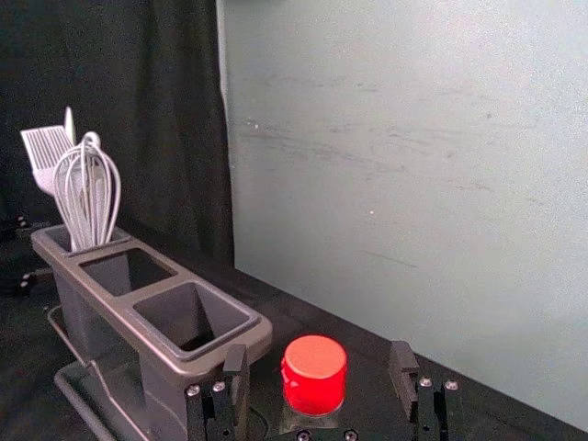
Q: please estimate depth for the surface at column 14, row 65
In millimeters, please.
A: 676mm
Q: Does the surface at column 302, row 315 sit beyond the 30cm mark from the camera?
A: Yep
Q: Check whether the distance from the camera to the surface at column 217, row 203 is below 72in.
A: Yep
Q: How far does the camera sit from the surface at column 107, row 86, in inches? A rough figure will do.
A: 31in
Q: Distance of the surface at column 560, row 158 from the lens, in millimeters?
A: 532mm
